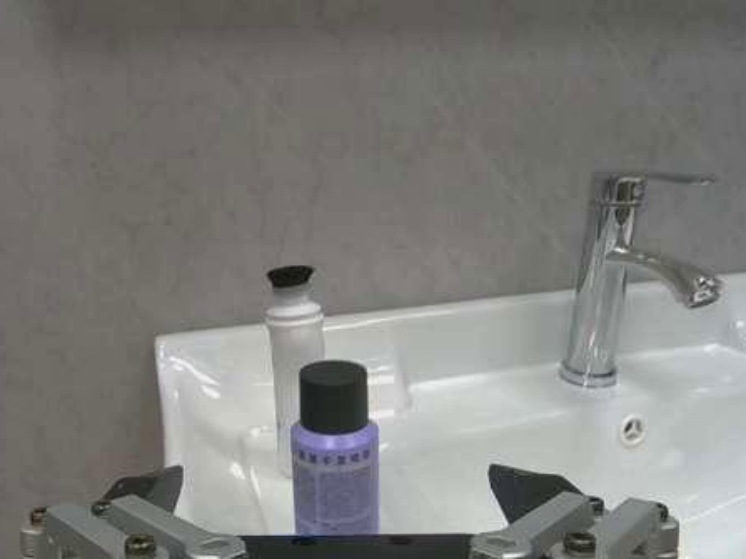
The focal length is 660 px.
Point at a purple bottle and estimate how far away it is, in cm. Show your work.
Position in the image: (334, 438)
Endpoints: (291, 448), (378, 448)
Size in the image = 378 - 291 = 87 px
True size ~ 4.3 cm
Depth = focal length * true size / size in the image = 660 * 4.3 / 87 = 32.6 cm
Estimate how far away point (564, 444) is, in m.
0.562
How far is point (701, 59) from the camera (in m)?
0.639
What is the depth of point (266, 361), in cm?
57.4
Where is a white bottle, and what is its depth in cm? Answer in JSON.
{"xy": [296, 344], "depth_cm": 44.2}
